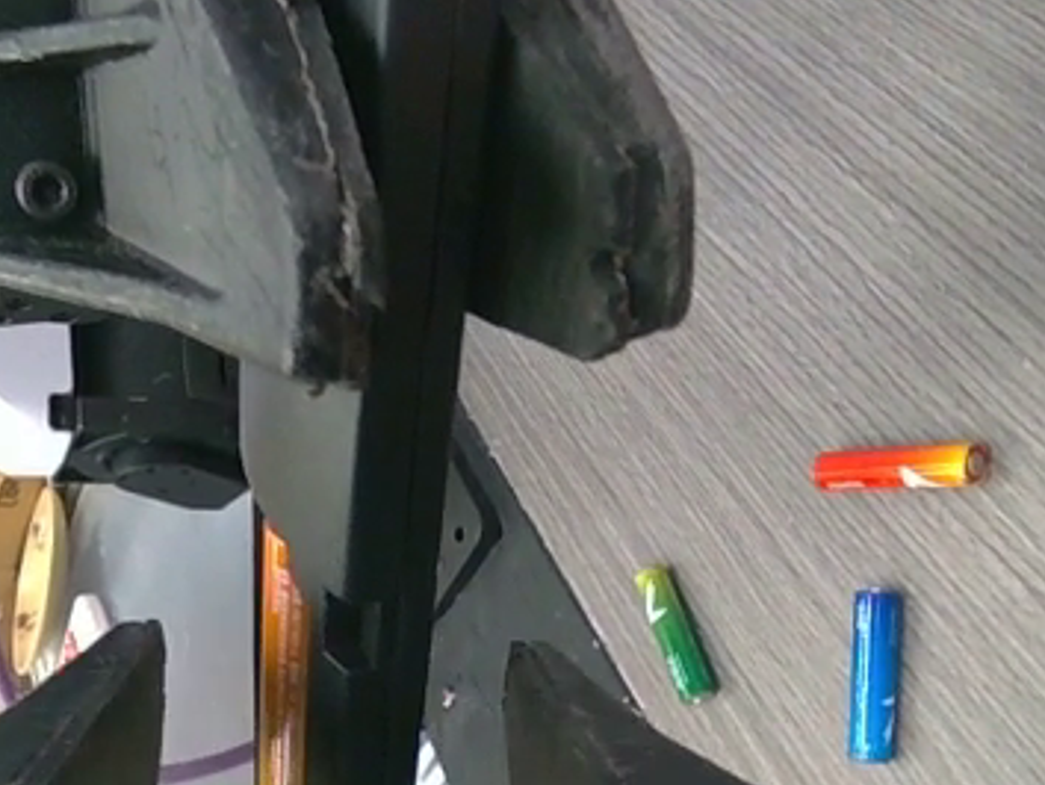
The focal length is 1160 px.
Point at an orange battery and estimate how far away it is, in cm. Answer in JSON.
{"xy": [949, 464], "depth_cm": 26.8}
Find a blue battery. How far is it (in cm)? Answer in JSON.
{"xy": [875, 606], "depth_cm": 28.5}
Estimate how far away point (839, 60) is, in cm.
30.7
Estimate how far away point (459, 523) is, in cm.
44.5
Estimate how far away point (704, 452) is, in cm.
34.7
